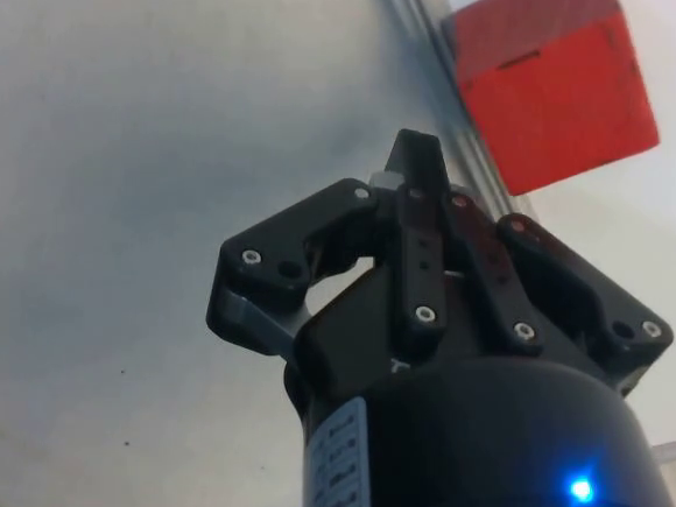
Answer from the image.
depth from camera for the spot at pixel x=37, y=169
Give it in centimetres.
Maybe 31.8 centimetres.

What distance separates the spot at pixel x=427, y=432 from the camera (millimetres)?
That's 110 millimetres.

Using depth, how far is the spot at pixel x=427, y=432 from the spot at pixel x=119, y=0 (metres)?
roughly 0.220 metres

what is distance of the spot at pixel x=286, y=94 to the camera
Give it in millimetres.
Its depth is about 289 millimetres.

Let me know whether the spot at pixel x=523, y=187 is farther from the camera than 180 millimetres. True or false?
true

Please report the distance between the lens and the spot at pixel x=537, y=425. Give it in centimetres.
Around 11.1 centimetres.

